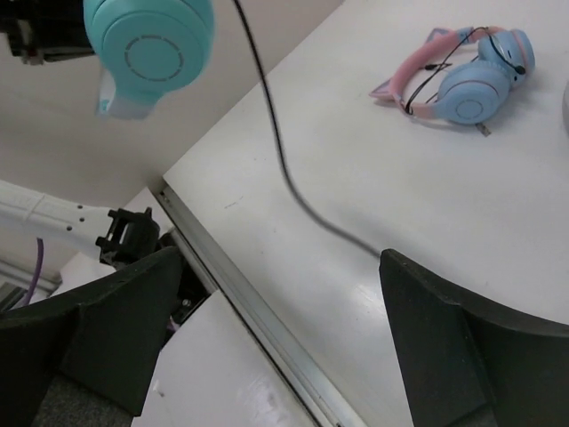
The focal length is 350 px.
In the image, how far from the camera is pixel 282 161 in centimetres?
62.9

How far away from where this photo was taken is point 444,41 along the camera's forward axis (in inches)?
22.70

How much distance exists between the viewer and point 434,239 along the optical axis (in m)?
0.43

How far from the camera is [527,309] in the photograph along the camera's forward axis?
1.128 feet

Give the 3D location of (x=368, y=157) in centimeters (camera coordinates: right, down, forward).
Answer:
(12.0, -8.5, 55.1)

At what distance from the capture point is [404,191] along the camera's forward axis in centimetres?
48.5

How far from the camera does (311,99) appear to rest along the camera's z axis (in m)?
0.70

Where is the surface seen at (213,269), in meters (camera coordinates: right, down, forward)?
(-0.130, 0.096, 0.576)

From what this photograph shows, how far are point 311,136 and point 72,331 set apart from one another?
0.59m

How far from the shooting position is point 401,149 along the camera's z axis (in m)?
0.53

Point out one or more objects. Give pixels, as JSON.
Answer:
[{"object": "cable", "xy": [282, 165]}]

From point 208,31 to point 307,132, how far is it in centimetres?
45.2

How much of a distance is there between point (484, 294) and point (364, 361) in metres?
0.15

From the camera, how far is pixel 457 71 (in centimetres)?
46.3

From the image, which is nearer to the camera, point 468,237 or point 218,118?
point 468,237

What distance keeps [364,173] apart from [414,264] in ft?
1.41

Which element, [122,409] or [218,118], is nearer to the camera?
[122,409]

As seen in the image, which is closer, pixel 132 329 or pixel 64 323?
pixel 64 323
